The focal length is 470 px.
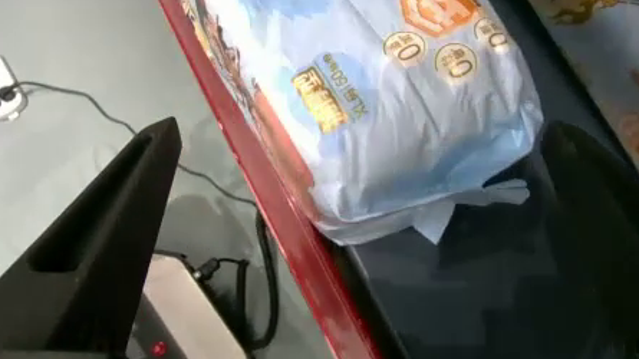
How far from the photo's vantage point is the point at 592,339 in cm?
20.0

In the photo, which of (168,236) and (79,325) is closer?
(79,325)

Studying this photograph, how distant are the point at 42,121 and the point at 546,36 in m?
1.189

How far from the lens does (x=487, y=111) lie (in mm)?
117

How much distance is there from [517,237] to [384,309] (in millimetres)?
67

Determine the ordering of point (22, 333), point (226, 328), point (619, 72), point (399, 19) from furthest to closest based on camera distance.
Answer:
1. point (226, 328)
2. point (619, 72)
3. point (399, 19)
4. point (22, 333)

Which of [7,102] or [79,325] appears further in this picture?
[7,102]

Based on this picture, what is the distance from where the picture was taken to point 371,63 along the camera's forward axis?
11.4 centimetres

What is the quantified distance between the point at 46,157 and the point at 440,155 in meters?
1.209

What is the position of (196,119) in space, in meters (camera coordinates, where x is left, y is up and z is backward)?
(0.296, 0.142, -1.136)

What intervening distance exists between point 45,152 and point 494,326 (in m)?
1.172

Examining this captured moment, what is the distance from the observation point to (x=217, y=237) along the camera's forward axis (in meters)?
1.081

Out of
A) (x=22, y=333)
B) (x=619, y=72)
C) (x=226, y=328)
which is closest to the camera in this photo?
(x=22, y=333)

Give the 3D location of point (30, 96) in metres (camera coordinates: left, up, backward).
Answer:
(0.697, 0.200, -1.143)

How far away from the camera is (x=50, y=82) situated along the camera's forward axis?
114.8 centimetres

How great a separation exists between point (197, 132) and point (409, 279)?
0.988 meters

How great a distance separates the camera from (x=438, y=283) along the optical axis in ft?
0.690

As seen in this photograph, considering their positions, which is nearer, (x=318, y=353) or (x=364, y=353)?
(x=364, y=353)

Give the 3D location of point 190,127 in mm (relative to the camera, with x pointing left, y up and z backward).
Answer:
(309, 125, -1134)

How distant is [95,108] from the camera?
1.140 meters

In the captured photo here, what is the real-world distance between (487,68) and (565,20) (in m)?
0.121

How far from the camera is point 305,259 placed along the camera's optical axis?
0.774ft

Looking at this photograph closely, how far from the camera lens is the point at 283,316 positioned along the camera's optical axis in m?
1.029
